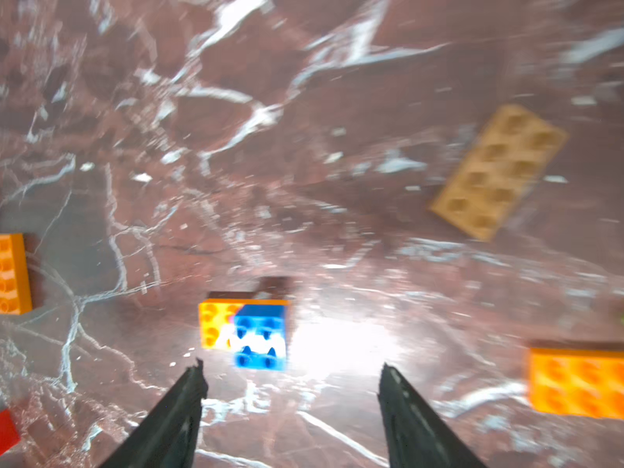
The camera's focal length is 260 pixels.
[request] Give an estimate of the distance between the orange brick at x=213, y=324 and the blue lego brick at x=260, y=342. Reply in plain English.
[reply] About 45 mm.
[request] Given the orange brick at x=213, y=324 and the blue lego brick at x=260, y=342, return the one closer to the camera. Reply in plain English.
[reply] The blue lego brick is nearer the lens.
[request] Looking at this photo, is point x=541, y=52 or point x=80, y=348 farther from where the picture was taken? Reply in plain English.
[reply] That would be point x=80, y=348.
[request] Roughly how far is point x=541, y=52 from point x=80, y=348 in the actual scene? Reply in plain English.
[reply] Around 376 mm, point to point.
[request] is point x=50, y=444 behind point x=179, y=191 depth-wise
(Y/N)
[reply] Y
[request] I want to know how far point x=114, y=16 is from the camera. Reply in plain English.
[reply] Maybe 177 mm.
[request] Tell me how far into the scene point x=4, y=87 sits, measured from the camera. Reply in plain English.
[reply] 192 mm.
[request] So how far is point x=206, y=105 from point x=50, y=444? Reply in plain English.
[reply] That's roughly 316 mm.
